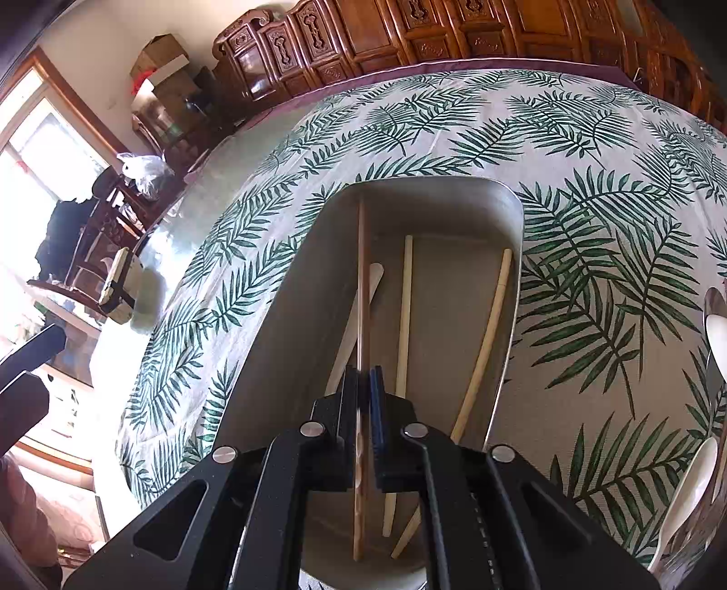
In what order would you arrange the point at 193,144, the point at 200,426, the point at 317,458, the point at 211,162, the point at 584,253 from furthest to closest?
the point at 193,144, the point at 211,162, the point at 200,426, the point at 584,253, the point at 317,458

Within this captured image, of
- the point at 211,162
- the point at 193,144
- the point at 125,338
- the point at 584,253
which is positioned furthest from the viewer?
the point at 193,144

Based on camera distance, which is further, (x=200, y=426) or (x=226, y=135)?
(x=226, y=135)

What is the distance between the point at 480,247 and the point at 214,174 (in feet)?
2.070

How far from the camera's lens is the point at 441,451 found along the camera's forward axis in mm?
70

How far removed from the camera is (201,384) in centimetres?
22.5

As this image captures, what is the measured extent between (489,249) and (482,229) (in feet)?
0.046

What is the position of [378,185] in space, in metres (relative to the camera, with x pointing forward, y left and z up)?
(0.169, -0.011, 0.078)

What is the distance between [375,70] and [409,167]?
1.080 metres

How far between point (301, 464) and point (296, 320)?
0.106 metres

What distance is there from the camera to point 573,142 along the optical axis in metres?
0.184

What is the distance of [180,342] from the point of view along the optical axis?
27.0cm

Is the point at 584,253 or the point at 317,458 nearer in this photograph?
the point at 317,458

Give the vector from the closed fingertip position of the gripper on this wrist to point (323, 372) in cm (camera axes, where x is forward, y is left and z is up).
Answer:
(4.8, 2.6, -0.7)

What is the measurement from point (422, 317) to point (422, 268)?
35 mm

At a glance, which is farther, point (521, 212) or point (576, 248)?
point (576, 248)

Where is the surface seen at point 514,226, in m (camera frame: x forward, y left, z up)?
(0.136, -0.086, 0.045)

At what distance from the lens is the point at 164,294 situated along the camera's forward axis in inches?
13.90

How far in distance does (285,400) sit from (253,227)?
0.759 feet

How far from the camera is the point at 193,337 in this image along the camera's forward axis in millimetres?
263

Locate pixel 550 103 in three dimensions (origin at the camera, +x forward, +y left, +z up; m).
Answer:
(0.224, -0.242, 0.260)

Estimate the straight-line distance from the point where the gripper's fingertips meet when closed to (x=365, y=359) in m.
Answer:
0.012

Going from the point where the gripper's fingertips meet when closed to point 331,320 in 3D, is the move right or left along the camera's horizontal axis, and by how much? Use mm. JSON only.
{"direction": "left", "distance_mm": 21}

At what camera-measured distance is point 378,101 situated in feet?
1.234

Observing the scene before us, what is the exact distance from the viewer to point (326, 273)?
0.181 meters

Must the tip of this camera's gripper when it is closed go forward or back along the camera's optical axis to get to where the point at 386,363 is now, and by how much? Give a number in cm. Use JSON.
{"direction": "forward", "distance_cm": 3.4}

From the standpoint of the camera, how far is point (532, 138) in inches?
8.11
